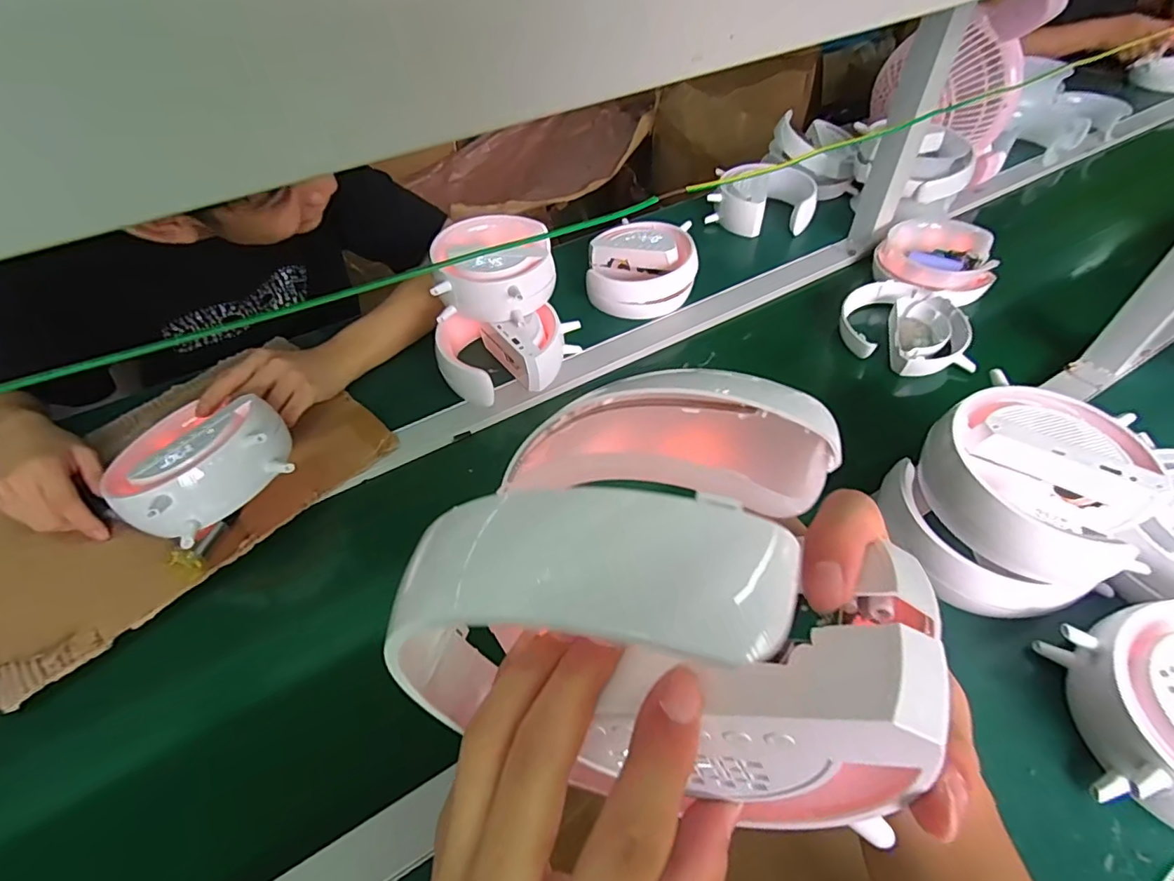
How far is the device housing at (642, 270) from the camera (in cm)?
73.9
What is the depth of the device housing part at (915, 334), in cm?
68.3
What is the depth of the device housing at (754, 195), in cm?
85.8
